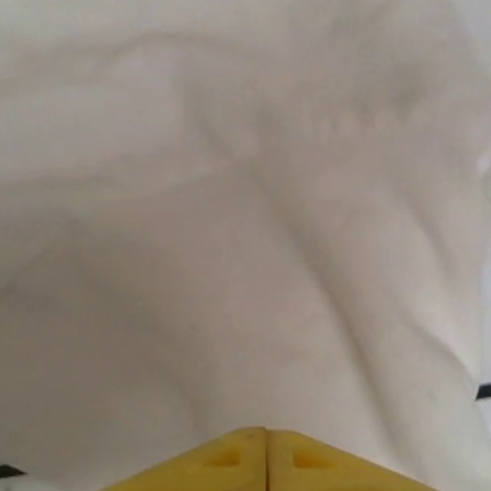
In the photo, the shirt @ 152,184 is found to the left of the gripper.
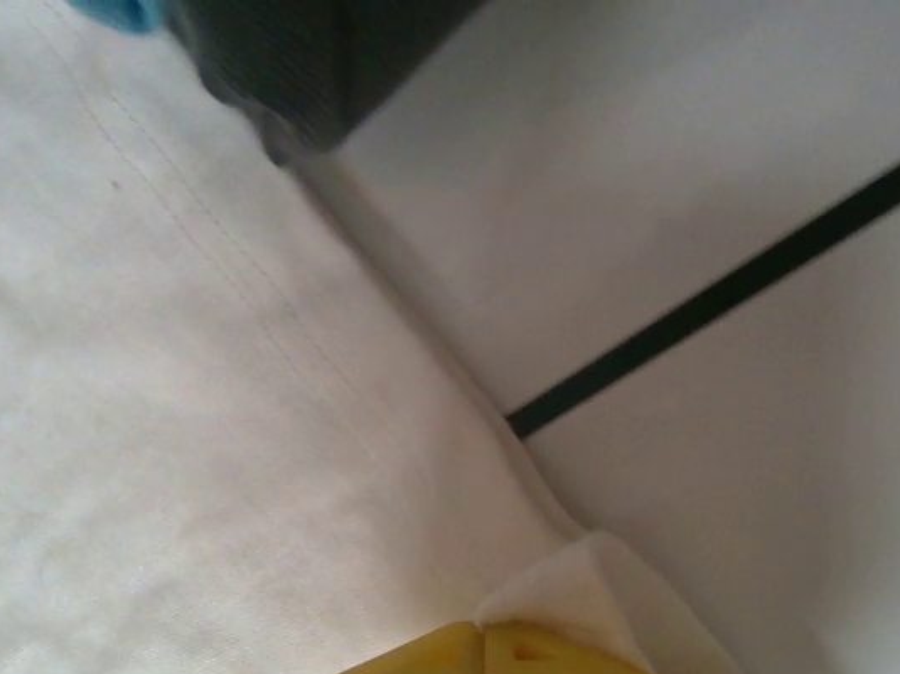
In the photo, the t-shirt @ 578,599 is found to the right of the gripper.
